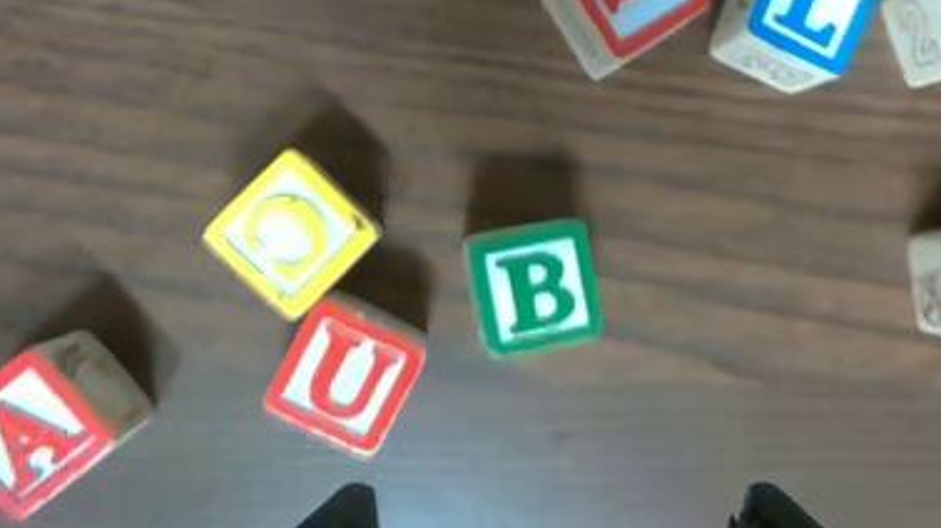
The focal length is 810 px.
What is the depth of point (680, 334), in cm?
23.9
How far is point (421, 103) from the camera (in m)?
0.225
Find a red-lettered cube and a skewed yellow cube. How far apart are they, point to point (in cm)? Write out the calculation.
Red-lettered cube: pixel (56, 409), depth ≈ 18.5 cm
Skewed yellow cube: pixel (292, 232), depth ≈ 19.1 cm
Difference across the image ≈ 6.7 cm
Depth difference = 19.1 - 18.5 = 0.6 cm
Straight-line distance = sqrt(difference across the image^2 + depth difference^2) = sqrt(6.7^2 + 0.6^2) = 6.7 cm
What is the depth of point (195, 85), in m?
0.216
